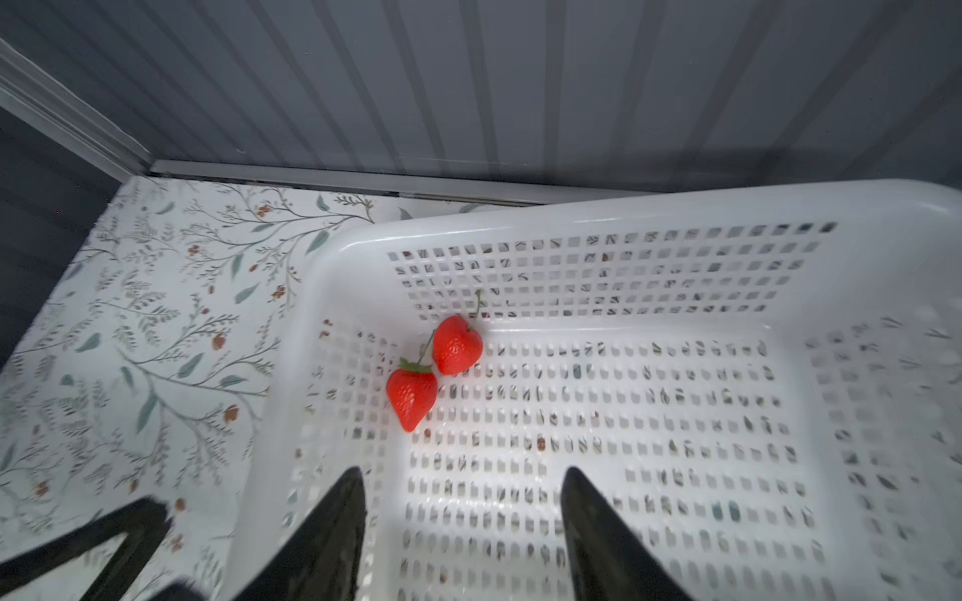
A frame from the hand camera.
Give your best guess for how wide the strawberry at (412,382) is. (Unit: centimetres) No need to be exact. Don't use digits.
four centimetres
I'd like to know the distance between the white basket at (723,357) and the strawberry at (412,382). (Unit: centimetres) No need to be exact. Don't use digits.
twenty-two centimetres
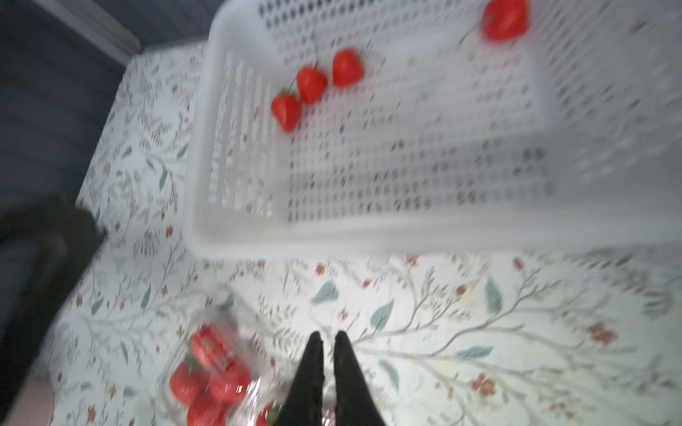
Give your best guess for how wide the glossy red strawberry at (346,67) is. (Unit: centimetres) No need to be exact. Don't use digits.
four centimetres
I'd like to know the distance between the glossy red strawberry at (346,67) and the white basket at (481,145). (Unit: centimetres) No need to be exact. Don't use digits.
sixteen centimetres
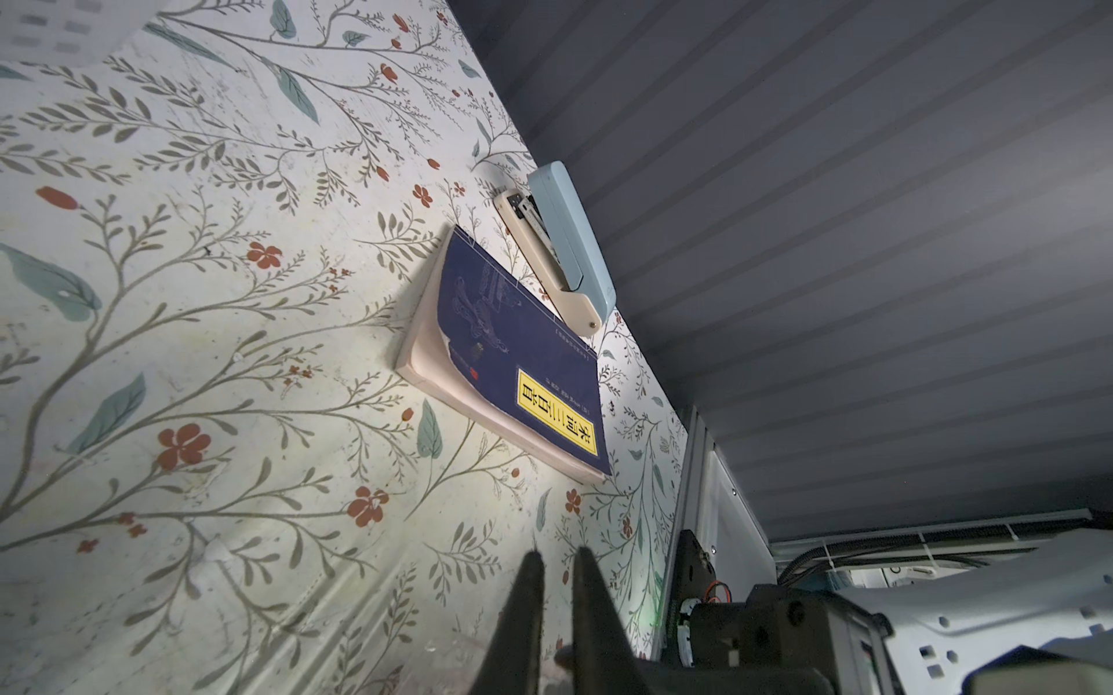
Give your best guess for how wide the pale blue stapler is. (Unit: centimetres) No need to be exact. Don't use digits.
six centimetres
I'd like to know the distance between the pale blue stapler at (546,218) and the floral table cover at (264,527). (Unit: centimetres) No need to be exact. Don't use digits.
twenty-eight centimetres
